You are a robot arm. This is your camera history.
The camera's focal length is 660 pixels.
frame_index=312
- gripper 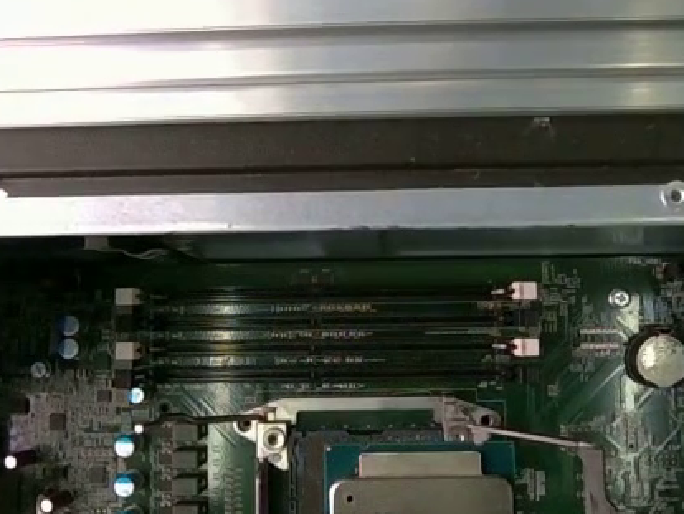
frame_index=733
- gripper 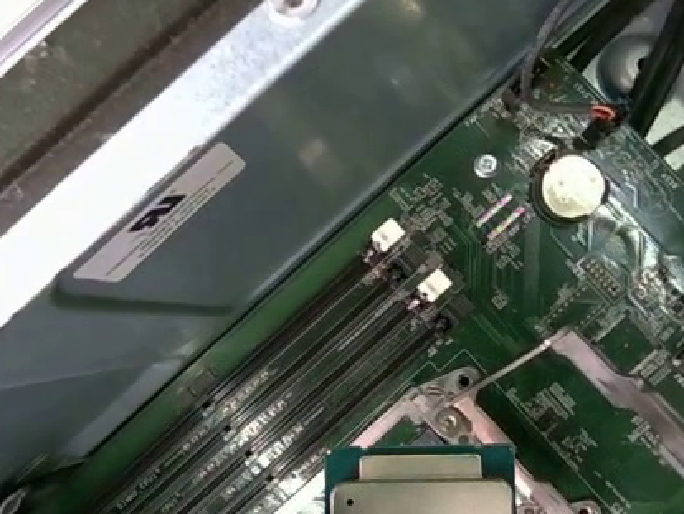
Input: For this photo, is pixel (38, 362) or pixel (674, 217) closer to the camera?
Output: pixel (38, 362)
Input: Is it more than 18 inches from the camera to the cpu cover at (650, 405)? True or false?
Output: false
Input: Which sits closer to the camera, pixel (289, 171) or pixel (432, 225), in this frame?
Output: pixel (289, 171)
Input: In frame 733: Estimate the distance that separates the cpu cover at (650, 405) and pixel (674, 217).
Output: 2.4 inches
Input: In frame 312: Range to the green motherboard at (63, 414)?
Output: 10.3 inches
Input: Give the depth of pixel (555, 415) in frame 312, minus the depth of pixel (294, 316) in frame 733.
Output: 1.4 inches
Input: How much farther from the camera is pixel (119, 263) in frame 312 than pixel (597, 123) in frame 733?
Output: 2.7 inches
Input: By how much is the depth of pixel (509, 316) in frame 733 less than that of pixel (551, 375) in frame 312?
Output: 1.7 inches
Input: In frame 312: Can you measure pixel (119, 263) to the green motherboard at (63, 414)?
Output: 2.5 inches
